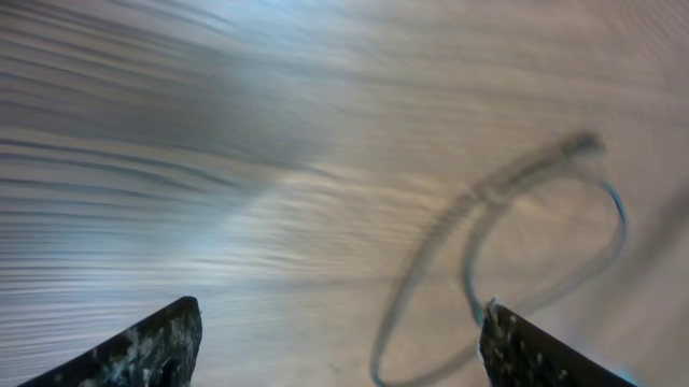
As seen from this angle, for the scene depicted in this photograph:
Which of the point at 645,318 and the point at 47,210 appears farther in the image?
the point at 645,318

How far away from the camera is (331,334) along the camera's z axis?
24.3cm

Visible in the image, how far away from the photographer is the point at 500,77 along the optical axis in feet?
0.64

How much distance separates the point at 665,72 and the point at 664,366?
972 millimetres

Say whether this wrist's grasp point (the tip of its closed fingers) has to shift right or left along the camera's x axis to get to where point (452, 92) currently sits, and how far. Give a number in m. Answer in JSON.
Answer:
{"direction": "right", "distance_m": 0.057}

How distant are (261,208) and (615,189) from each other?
0.34 metres

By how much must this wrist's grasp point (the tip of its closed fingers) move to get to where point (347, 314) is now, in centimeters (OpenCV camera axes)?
(0.2, 4.9, 14.4)

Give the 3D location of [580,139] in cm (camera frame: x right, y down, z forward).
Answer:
(17.6, -4.1, 26.0)

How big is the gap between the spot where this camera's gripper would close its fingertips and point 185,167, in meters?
0.09

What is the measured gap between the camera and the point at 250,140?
0.15 meters

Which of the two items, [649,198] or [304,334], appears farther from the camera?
[649,198]

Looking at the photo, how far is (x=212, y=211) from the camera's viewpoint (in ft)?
0.52

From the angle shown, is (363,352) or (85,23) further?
(363,352)

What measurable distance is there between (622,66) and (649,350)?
862mm

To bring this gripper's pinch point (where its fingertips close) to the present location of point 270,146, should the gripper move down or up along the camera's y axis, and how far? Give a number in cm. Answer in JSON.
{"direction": "up", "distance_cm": 5.5}

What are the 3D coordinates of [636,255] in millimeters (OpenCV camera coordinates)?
(375, 79, 446)

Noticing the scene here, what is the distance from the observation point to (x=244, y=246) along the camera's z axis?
175 millimetres

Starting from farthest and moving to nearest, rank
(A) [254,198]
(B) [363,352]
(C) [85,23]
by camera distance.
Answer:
(B) [363,352]
(A) [254,198]
(C) [85,23]

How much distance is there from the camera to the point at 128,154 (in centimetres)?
13.1

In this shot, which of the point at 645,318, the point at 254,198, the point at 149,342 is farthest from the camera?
the point at 645,318

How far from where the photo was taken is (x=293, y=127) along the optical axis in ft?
0.51

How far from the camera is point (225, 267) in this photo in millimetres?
176

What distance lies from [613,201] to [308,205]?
1.050 ft

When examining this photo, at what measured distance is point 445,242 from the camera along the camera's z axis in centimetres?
24.8

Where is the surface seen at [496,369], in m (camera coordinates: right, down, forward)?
(0.037, 0.043, 0.086)

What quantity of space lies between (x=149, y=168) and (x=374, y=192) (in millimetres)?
110

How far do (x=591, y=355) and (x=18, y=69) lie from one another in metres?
0.79
